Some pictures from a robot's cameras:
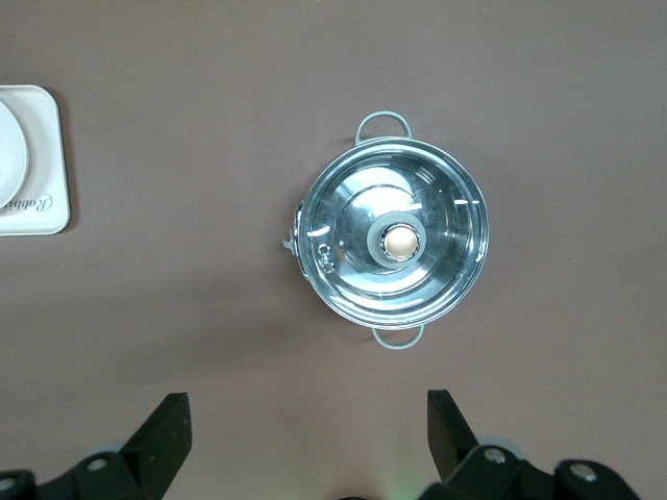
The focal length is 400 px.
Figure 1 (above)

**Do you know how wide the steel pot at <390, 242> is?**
The width of the steel pot at <390, 242> is 24cm.

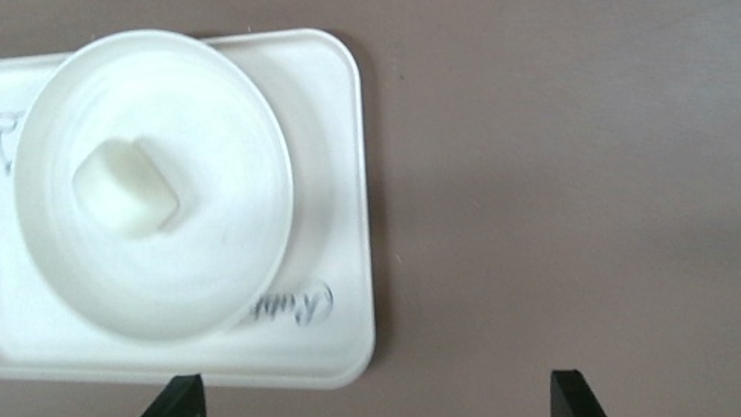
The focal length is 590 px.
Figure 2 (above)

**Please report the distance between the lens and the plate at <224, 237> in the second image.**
The plate at <224, 237> in the second image sits 37cm from the camera.

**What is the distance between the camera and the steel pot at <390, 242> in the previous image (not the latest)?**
The z-distance from the camera to the steel pot at <390, 242> in the previous image (not the latest) is 46cm.

